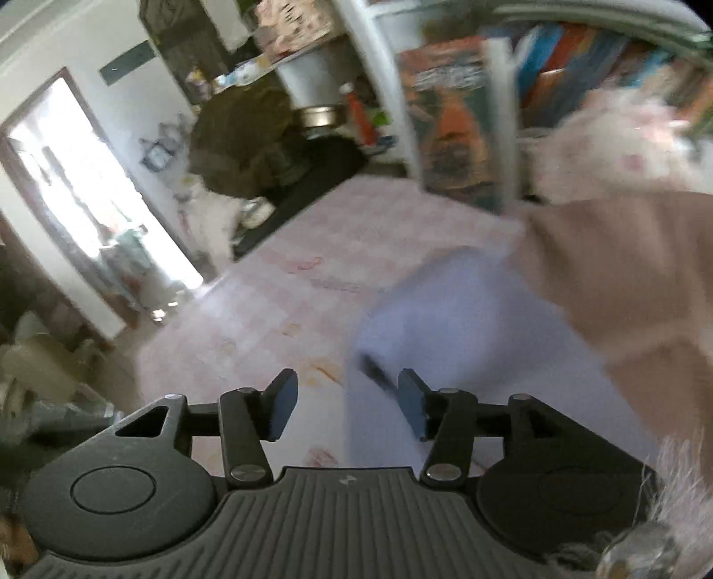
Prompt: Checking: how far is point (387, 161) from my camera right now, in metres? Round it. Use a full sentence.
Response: The estimated depth of point (387, 161) from the camera is 0.63 metres.

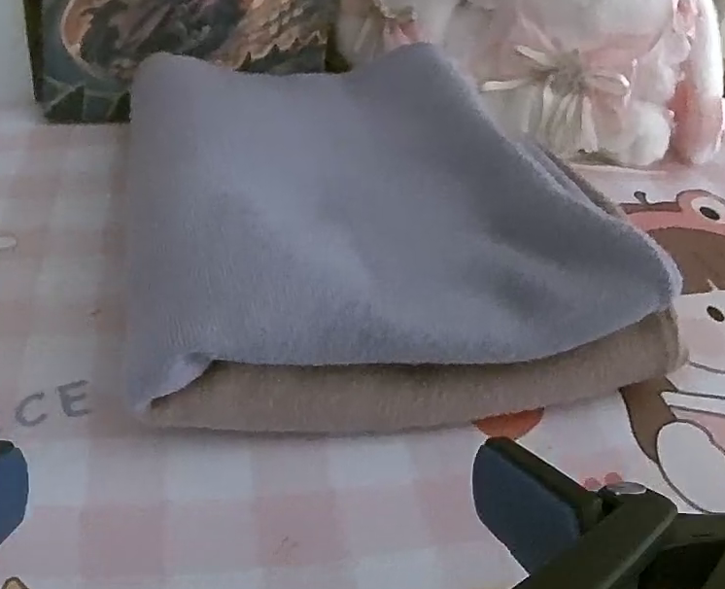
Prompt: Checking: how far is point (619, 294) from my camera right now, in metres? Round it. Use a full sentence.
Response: The estimated depth of point (619, 294) from the camera is 0.23 metres.

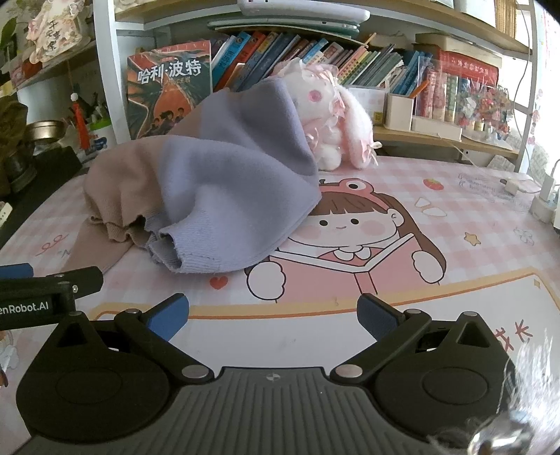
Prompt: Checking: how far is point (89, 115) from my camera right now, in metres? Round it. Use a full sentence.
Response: The estimated depth of point (89, 115) from the camera is 0.57 metres.

